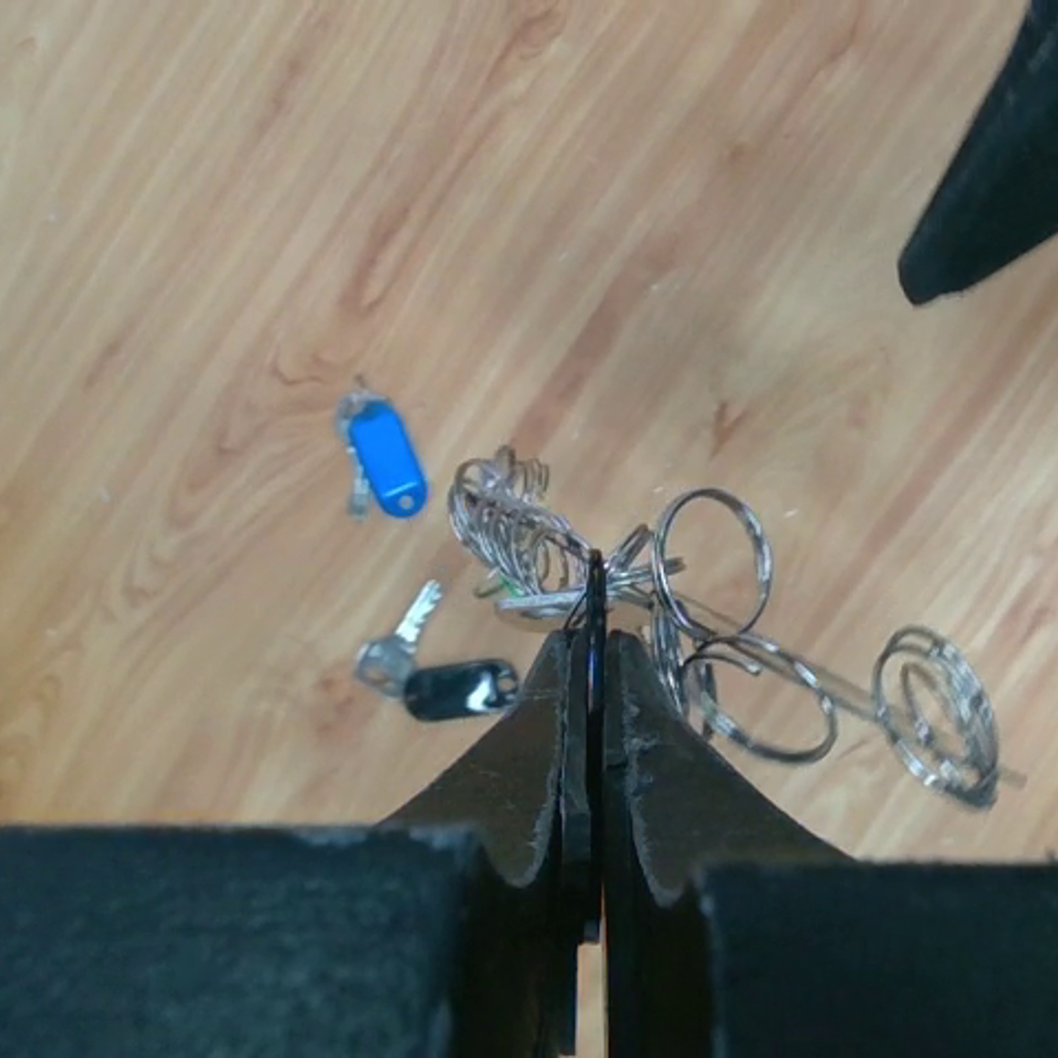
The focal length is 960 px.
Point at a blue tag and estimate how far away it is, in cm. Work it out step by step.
Pixel: (382, 452)
Edge pixels: (364, 409), (413, 515)
Span in the image = sqrt((413 - 364)**2 + (515 - 409)**2) = 117 px
Actual span ~ 4.8 cm
Distance = focal length * actual span / span in the image = 960 * 4.8 / 117 = 39.4 cm
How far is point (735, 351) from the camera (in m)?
0.38
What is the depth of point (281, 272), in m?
0.40
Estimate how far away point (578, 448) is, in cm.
38.9
